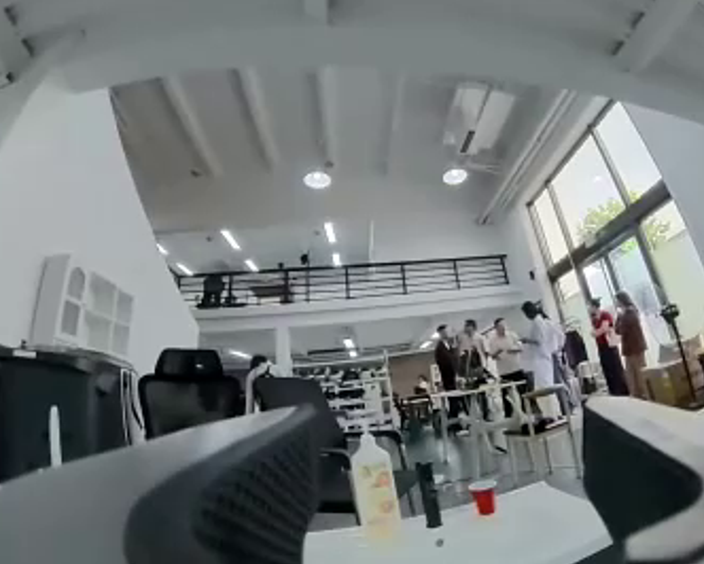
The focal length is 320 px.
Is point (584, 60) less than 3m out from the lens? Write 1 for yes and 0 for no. 1
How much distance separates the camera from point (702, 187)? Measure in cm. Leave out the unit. 199.0
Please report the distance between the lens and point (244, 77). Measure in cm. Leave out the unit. 497.2
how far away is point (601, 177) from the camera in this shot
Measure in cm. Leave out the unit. 394.8
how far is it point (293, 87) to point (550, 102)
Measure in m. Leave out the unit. 4.522
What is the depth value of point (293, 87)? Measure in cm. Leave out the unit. 540.3
